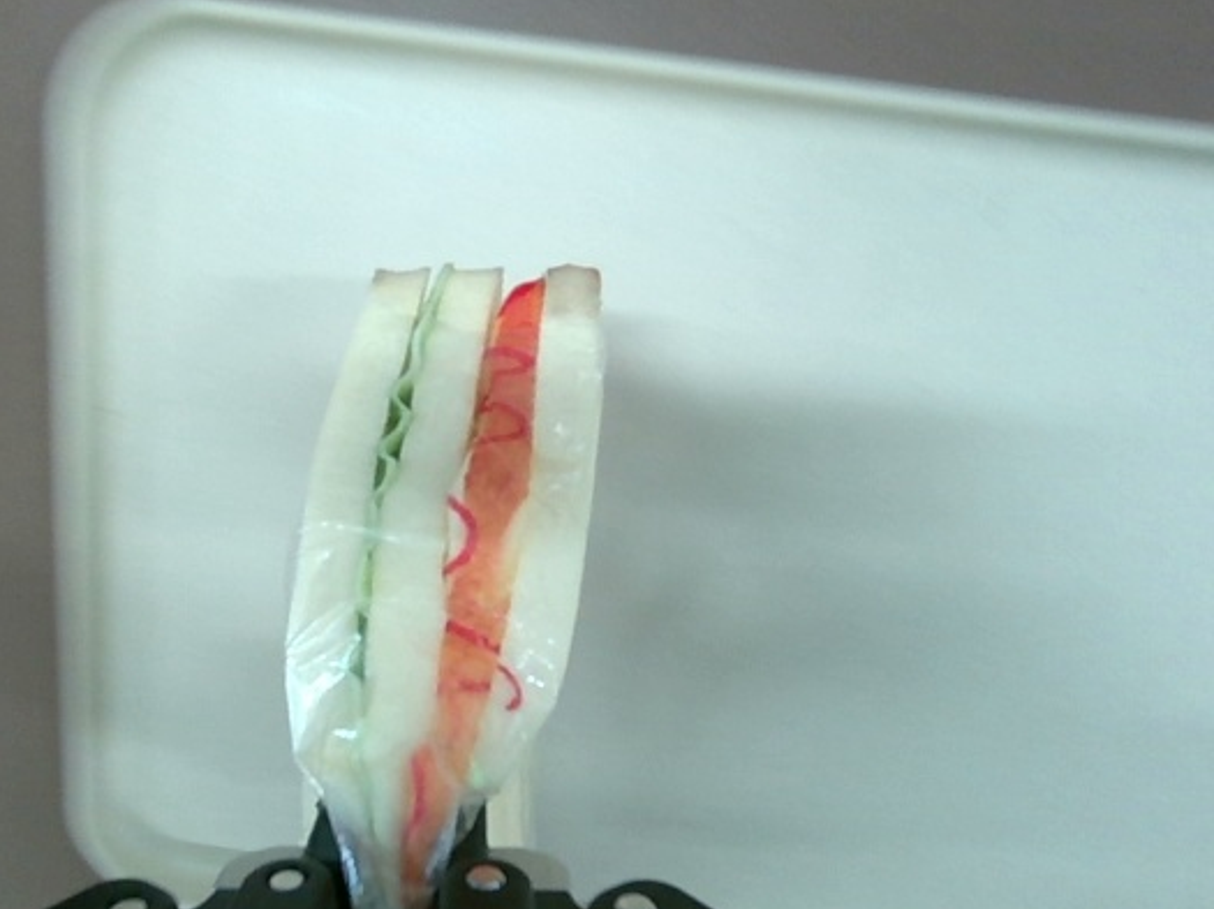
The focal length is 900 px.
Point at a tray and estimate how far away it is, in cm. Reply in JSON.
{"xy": [891, 415], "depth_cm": 23.6}
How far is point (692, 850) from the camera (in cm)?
28.3
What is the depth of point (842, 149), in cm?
21.7
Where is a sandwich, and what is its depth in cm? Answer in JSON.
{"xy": [445, 553], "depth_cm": 13.2}
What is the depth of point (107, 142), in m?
0.228
